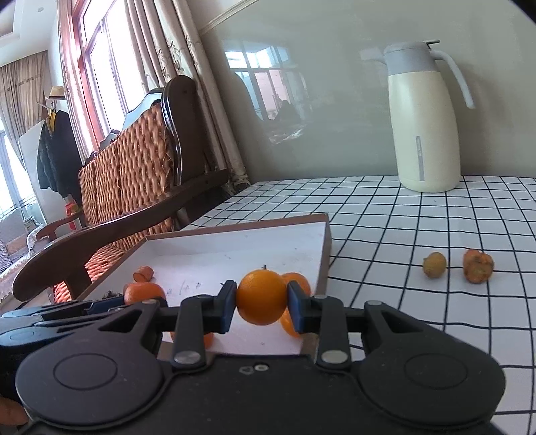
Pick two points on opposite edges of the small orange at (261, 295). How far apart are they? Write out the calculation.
Physical span ≈ 3.1 cm
Endpoints: (261, 269), (261, 325)
Span in the image = 325 - 269 = 56 px
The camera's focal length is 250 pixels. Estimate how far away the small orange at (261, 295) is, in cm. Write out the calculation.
Depth = focal length × physical span / span in the image = 250 × 3.1 / 56 = 13.8 cm
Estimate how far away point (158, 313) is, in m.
0.085
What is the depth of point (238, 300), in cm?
12.9
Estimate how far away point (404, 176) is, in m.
0.411
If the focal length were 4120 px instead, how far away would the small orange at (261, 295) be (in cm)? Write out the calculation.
Depth = focal length × physical span / span in the image = 4120 × 3.1 / 56 = 228.1 cm
